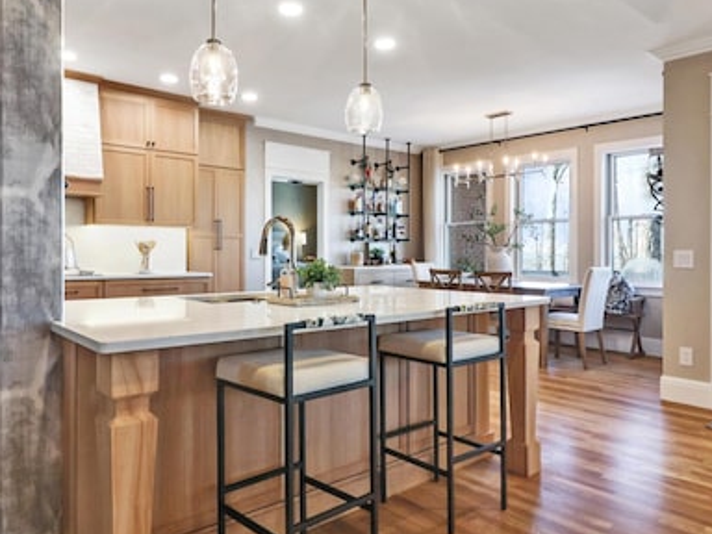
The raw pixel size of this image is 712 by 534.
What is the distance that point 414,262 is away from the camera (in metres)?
7.80

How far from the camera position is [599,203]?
665 cm

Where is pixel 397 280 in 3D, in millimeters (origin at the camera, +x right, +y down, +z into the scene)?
(555, 182, 7767)

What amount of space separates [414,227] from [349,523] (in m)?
6.36

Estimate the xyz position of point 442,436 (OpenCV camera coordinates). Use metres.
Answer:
(0.43, 0.86, 2.96)

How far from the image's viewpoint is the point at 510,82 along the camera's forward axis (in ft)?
17.4

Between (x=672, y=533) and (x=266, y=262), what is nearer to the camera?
(x=672, y=533)

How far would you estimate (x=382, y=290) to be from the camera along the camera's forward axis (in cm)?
343

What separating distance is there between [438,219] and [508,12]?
188 inches

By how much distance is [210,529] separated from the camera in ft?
6.88

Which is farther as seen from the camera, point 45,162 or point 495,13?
point 495,13

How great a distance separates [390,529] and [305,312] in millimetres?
972

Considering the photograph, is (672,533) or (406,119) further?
(406,119)

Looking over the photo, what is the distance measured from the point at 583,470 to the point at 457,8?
284 cm

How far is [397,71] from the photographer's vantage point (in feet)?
16.5

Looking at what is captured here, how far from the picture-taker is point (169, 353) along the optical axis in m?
2.02

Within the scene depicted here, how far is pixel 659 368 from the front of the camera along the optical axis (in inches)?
216

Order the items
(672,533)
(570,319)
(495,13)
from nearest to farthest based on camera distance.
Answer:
(672,533) < (495,13) < (570,319)

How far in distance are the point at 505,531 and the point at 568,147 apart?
5544 millimetres

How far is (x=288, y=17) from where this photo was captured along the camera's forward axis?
389 centimetres

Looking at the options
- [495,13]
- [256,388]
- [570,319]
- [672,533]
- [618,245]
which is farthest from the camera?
[618,245]

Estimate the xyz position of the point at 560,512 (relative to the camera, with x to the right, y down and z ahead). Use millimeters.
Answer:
(872, 1045, 2506)

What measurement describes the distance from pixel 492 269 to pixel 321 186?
2528mm
